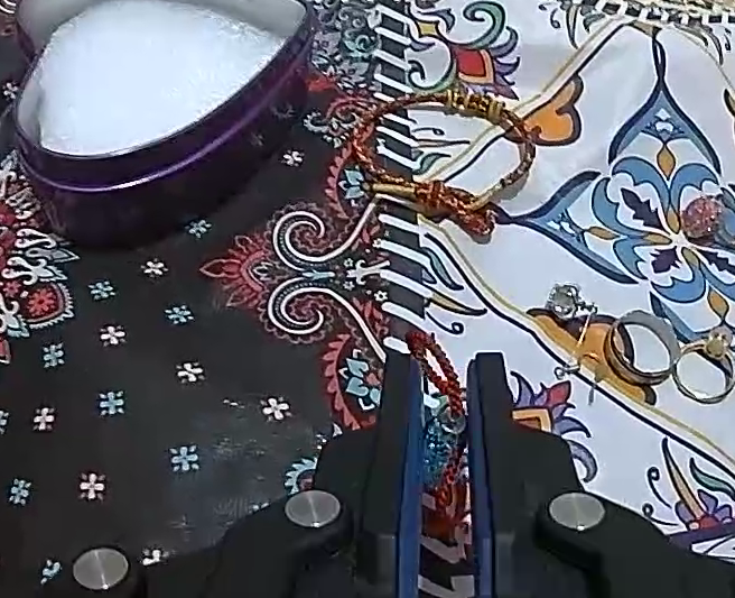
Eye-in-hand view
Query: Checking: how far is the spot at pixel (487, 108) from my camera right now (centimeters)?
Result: 22.4
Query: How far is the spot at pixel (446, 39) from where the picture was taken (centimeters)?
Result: 23.7
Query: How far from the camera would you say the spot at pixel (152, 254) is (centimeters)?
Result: 18.7
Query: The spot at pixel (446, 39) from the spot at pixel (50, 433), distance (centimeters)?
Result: 18.6
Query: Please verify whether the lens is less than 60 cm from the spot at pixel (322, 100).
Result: yes
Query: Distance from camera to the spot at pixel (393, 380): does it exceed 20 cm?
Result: no
